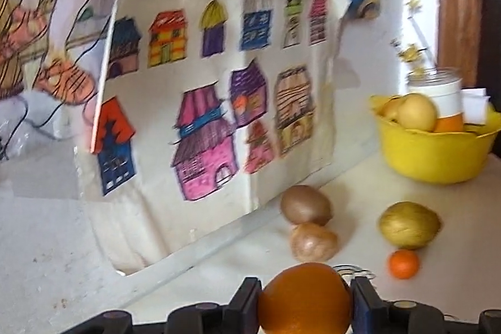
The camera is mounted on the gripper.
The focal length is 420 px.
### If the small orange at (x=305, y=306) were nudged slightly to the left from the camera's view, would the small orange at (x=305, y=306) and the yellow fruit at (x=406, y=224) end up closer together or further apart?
further apart

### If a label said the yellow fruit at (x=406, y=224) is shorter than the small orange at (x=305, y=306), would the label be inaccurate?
yes

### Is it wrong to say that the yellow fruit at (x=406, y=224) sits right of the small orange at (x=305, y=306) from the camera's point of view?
no

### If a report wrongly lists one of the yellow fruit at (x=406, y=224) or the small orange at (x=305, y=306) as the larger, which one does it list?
the small orange

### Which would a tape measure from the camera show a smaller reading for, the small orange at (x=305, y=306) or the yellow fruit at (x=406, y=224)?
the small orange

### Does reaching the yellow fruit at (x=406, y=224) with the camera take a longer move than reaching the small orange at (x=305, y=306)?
yes

